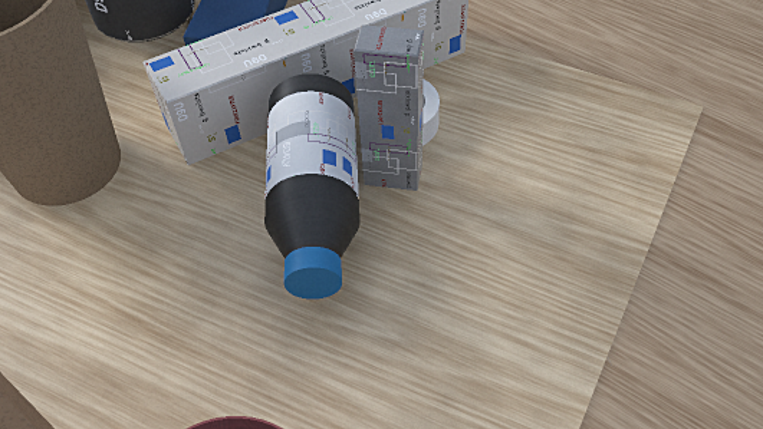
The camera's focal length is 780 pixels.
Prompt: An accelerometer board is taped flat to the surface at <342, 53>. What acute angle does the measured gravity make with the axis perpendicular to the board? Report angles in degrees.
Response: 90

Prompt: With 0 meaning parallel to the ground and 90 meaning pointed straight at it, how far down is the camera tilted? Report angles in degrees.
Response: 52

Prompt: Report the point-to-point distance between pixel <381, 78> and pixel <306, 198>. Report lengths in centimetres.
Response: 7.3

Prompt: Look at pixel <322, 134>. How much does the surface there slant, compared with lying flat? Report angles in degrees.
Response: 19

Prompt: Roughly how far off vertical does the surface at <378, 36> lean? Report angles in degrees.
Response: 90

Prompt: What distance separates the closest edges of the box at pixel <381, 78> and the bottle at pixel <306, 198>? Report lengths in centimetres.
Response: 0.3

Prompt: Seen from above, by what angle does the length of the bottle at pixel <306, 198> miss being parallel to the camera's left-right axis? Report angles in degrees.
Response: 87

